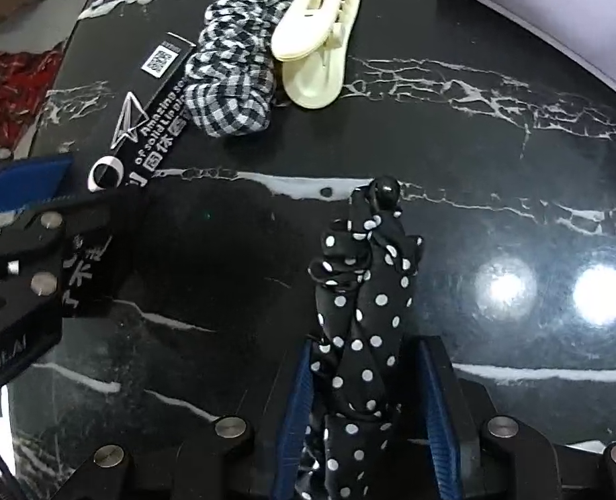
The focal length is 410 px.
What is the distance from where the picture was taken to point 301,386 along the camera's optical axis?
92 millimetres

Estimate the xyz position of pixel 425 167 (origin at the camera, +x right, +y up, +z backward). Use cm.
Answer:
(3.9, 2.8, -13.2)

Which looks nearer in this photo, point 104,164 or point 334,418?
point 334,418

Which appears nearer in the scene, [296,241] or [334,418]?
[334,418]

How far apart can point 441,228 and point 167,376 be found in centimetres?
11.0

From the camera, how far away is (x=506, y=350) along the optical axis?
0.118 m

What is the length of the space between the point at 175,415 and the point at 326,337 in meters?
0.072

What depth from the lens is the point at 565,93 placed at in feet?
0.406

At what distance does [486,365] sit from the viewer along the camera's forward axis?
0.391ft

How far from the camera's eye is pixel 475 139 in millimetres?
129

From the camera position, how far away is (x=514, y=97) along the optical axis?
0.128 m

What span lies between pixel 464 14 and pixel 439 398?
0.142 meters

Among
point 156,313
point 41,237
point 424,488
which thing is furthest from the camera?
point 156,313

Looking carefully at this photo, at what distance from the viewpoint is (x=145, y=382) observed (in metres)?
0.143

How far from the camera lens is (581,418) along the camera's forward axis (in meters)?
0.108

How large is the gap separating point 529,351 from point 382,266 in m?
0.060

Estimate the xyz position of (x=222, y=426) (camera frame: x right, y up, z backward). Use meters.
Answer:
(-0.018, -0.036, -0.078)

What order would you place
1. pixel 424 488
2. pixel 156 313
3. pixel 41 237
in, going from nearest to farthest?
pixel 41 237
pixel 424 488
pixel 156 313

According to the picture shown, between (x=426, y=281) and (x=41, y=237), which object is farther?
(x=426, y=281)

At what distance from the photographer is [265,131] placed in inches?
5.74

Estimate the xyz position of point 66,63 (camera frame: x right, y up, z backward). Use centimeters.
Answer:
(-13.5, 9.8, -18.0)

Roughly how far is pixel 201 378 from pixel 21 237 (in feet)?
0.256
